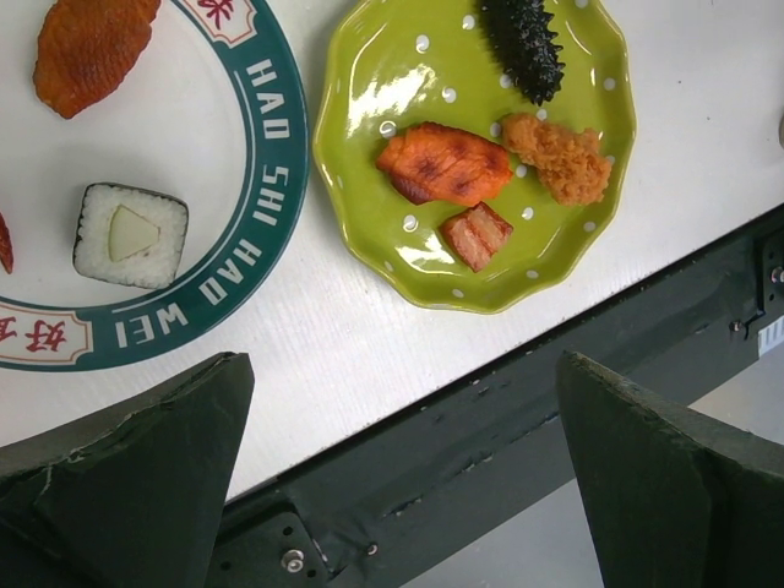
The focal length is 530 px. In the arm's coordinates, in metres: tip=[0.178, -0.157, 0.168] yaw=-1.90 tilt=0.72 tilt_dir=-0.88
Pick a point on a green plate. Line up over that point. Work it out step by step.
Green plate: pixel (415, 72)
Spot straight below the gripper: (286, 262)
Offset right in the picture ≈ 0.069 m
Offset up in the picture ≈ 0.095 m
Picture right, in the arm's axes = (cos(yaw), sin(yaw)) = (cos(-1.90), sin(-1.90)) = (-0.323, -0.946)
Picture up, in the arm's axes = (-sin(yaw), cos(yaw)) = (0.946, -0.323)
Move = offset right × picture right + offset up × picture up = 0.069 × (-0.323, -0.946) + 0.095 × (0.946, -0.323) = (0.068, -0.096) m
Target = tip + move = (0.178, -0.157) + (0.068, -0.096) = (0.246, -0.253) m
Length of the move = √(0.068² + (-0.096)²) = 0.118 m
Lined up to begin with (within 0.02 m)? 0.118 ≥ 0.02, so no
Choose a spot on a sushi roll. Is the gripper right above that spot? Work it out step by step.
Sushi roll: pixel (130, 238)
Spot straight below the gripper: (286, 262)
Offset right in the picture ≈ -0.071 m
Offset up in the picture ≈ 0.022 m
Picture right, in the arm's axes = (cos(yaw), sin(yaw)) = (cos(-1.90), sin(-1.90)) = (-0.323, -0.946)
Picture up, in the arm's axes = (-sin(yaw), cos(yaw)) = (0.946, -0.323)
Move = offset right × picture right + offset up × picture up = -0.071 × (-0.323, -0.946) + 0.022 × (0.946, -0.323) = (0.044, 0.060) m
Target = tip + move = (0.178, -0.157) + (0.044, 0.060) = (0.222, -0.097) m
Length of the move = √(0.044² + 0.060²) = 0.074 m
Lined up (within 0.02 m)? 0.074 ≥ 0.02, so no
